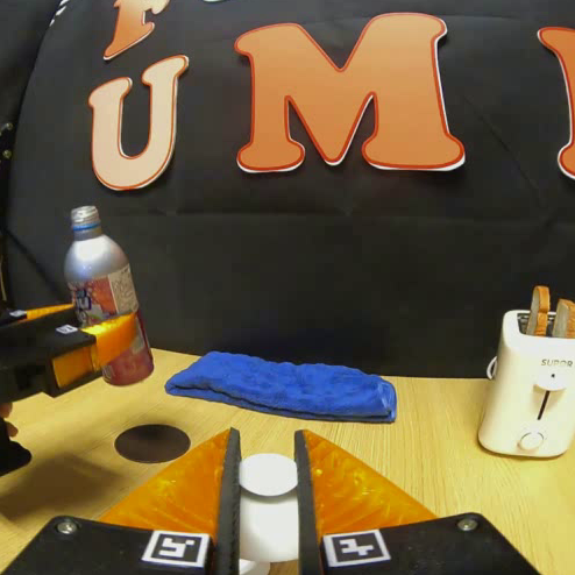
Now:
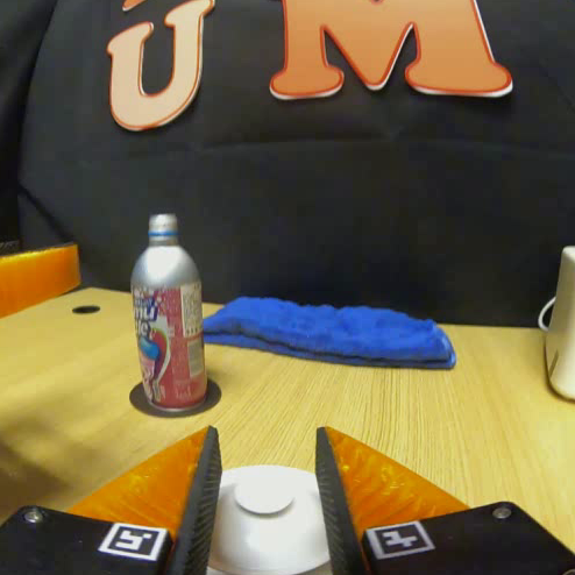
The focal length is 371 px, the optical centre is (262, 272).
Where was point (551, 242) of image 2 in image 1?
[496, 304]
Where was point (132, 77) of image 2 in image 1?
[112, 135]
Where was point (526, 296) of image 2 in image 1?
[473, 351]
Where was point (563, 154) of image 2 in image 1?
[512, 222]
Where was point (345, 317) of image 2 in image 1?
[302, 374]
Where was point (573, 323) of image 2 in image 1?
[497, 389]
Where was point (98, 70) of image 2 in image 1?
[81, 123]
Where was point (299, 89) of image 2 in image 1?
[263, 163]
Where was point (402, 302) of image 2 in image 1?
[357, 357]
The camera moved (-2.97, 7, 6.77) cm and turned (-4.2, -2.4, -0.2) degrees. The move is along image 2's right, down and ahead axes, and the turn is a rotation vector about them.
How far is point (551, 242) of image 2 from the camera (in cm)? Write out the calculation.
Match in image 1: (496, 304)
Lens distortion: too large to triangulate
Depth ≈ 40.9 cm
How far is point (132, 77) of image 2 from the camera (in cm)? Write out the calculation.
Match in image 1: (112, 135)
Lens distortion: too large to triangulate
Depth ≈ 65.9 cm
